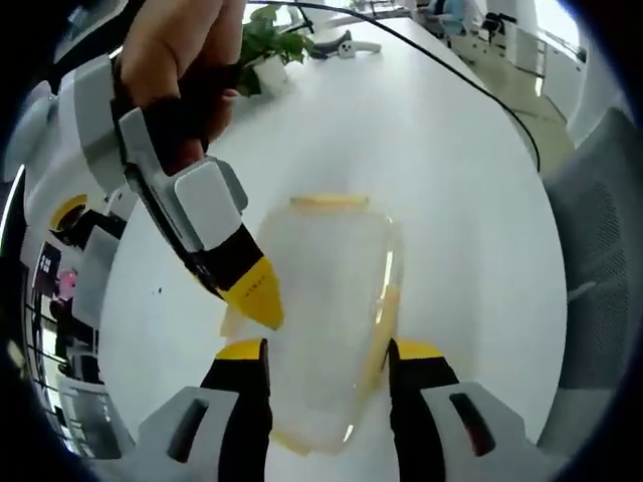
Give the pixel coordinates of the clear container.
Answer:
(327, 301)

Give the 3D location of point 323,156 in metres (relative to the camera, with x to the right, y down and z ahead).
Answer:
(-0.006, -0.123, 0.288)

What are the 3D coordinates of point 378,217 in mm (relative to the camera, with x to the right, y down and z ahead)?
(54, -26, 219)

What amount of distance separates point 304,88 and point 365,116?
253 mm

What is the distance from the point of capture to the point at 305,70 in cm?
51.4

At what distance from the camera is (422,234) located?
0.639 feet

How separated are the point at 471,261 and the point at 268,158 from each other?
0.33 metres

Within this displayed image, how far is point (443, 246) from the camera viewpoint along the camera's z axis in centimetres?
18.2

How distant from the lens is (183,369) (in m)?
0.22

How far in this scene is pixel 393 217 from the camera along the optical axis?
21.3 cm

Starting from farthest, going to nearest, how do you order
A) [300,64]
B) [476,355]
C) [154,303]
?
[300,64]
[154,303]
[476,355]

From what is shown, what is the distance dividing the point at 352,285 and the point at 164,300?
334mm

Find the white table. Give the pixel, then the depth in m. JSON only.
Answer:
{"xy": [462, 171], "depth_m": 0.205}

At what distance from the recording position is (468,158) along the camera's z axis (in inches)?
8.23

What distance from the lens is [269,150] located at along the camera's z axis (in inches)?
13.58

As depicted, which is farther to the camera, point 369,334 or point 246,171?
point 246,171

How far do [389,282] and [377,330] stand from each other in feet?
0.15

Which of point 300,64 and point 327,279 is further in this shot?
point 300,64

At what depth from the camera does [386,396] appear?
0.14 meters
